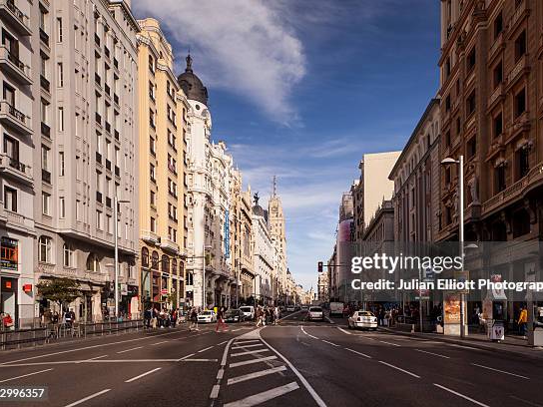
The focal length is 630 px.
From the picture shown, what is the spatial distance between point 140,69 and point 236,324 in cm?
3004

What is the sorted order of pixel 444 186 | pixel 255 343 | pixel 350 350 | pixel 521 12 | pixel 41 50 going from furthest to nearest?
1. pixel 444 186
2. pixel 41 50
3. pixel 521 12
4. pixel 255 343
5. pixel 350 350

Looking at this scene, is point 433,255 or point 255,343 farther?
point 433,255

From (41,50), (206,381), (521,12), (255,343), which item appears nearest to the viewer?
(206,381)

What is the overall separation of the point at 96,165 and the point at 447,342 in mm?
33016

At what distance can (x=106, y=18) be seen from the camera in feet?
186

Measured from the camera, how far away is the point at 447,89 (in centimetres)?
5581

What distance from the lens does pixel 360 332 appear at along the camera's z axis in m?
44.2

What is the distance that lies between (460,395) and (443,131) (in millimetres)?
46547

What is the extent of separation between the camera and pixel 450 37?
177ft

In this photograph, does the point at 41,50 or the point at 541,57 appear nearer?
the point at 541,57

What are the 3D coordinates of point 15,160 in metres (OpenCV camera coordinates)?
(-16.08, -2.73, 39.69)

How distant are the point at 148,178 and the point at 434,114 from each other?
31.4 m

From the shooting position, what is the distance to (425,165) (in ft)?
222

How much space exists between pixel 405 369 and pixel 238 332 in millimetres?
26754

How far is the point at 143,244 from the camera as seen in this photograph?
6699 centimetres

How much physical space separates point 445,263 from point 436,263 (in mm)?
2516

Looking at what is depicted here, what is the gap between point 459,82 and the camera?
167ft

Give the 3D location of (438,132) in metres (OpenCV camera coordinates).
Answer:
(16.63, -7.10, 61.95)

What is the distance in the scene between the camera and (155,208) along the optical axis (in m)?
71.3

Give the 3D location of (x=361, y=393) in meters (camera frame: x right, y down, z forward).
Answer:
(1.90, 3.99, 13.11)

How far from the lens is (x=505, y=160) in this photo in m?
39.9

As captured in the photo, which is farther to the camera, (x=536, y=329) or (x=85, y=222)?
(x=85, y=222)
